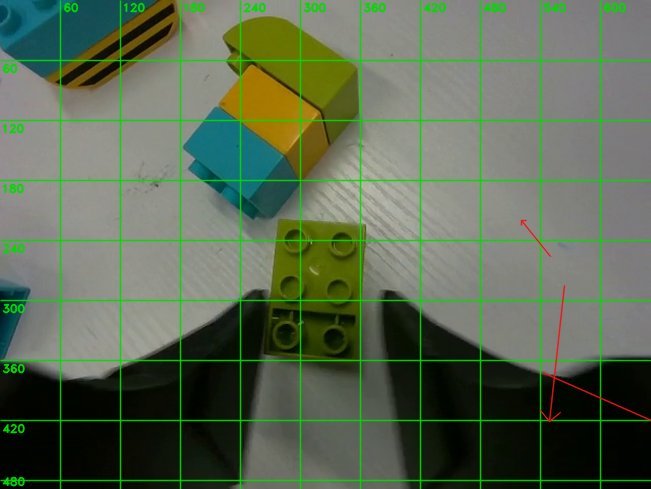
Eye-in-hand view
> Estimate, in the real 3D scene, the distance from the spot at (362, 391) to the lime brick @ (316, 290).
4.4 centimeters
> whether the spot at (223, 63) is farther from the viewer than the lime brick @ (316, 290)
yes
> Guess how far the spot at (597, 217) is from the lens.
14.8 centimeters
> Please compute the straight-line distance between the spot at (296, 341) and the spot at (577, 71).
15.1 centimeters
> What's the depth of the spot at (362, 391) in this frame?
14.8 centimeters
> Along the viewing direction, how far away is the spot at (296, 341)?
13.1 centimeters
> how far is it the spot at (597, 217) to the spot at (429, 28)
10.1 centimeters
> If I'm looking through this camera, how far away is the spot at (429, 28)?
16.6 centimeters
